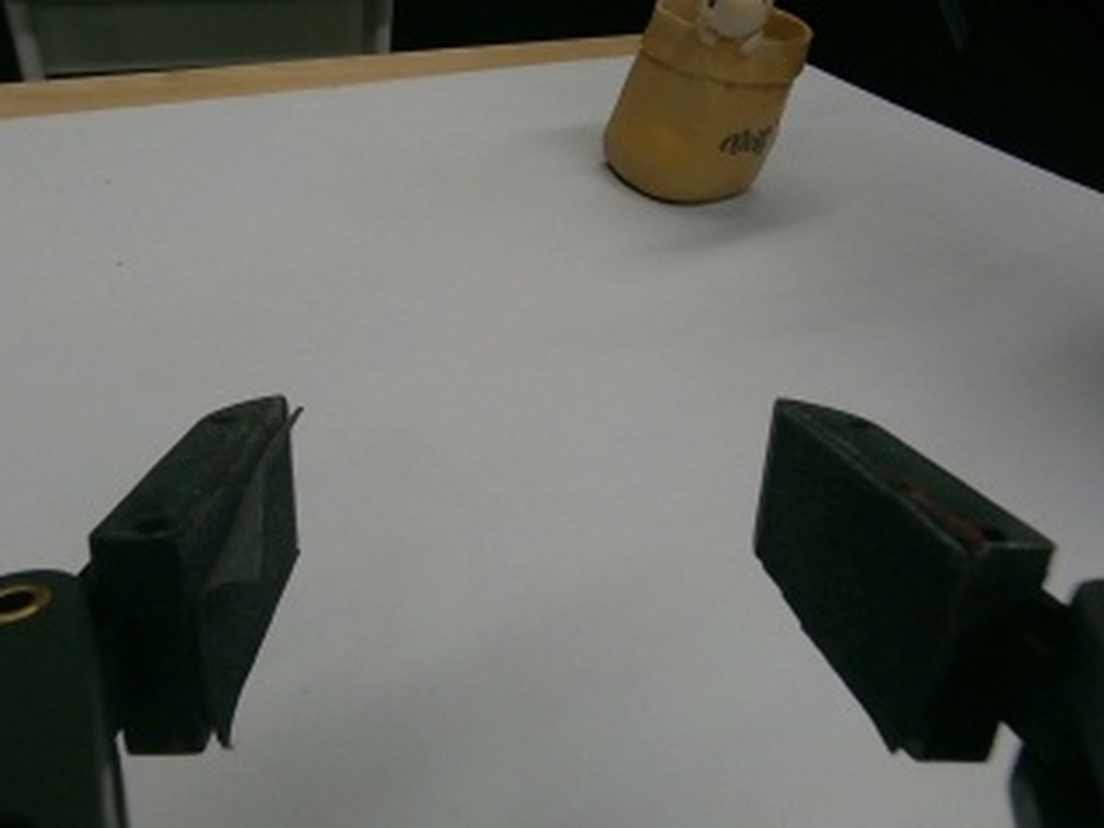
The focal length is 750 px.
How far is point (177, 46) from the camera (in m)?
1.567
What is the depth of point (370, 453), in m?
0.228
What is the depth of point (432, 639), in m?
0.185
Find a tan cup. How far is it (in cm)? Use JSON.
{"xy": [702, 101], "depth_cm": 34.2}
